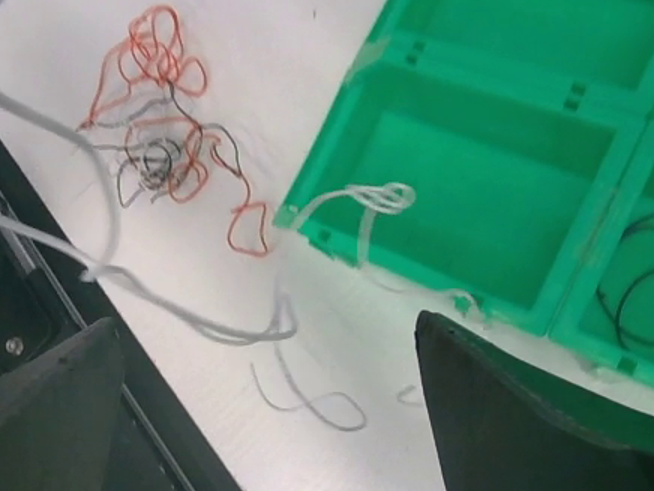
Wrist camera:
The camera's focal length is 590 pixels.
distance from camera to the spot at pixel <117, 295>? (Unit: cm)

Around 44.9 centimetres.

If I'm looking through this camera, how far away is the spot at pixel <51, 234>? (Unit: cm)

I'd estimate 48.3 centimetres.

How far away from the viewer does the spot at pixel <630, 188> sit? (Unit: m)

0.292 metres from the camera.

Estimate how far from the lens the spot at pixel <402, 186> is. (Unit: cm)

39.6 centimetres, roughly.

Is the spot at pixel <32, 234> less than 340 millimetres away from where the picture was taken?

no

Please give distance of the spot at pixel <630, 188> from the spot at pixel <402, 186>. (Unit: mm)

It's about 141 millimetres.

